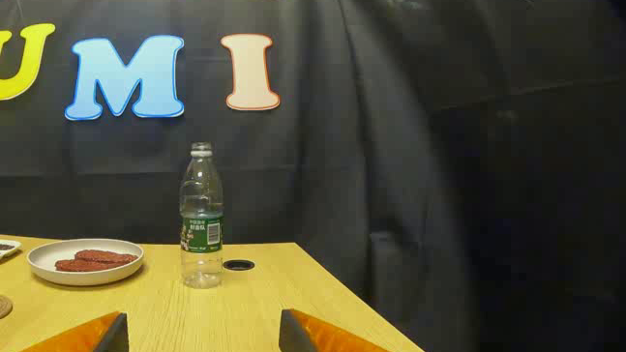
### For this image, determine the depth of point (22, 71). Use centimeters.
61.8

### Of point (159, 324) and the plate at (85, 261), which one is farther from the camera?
plate at (85, 261)

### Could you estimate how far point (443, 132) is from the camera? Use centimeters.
75.8

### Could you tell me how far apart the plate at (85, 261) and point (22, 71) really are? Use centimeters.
78.4

